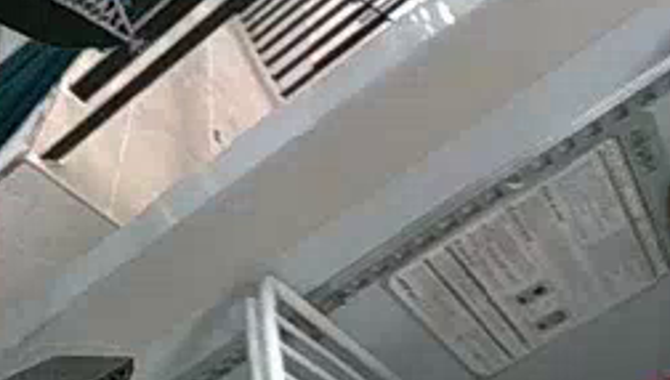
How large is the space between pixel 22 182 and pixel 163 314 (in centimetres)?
88.2

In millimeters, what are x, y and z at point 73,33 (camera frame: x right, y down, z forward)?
(-71, -43, 157)

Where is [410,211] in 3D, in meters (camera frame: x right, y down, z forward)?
(0.039, 0.011, 0.295)

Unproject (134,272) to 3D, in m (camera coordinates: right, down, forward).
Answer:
(-0.100, 0.041, 0.287)

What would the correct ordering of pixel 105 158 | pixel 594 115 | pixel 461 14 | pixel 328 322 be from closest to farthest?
pixel 461 14, pixel 594 115, pixel 328 322, pixel 105 158

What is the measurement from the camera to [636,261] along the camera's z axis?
0.352 m

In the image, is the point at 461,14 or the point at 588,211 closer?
the point at 461,14

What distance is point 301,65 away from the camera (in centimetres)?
377.4

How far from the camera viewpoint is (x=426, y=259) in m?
0.317

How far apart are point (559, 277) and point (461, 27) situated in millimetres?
180

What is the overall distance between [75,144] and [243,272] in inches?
41.09

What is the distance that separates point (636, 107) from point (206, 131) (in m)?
1.802

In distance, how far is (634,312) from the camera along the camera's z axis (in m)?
0.383

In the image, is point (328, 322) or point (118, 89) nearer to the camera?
point (328, 322)

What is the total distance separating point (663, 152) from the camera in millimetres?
302

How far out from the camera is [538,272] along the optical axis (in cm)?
34.2

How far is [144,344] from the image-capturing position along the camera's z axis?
31.4 cm

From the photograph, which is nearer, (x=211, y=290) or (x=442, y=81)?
(x=442, y=81)

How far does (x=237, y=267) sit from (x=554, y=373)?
0.826 ft

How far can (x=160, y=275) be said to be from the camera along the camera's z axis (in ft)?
0.952

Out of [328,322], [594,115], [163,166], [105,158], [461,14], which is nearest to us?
[461,14]

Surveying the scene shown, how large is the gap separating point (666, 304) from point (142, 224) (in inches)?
13.32

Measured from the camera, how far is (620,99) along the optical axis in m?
0.276
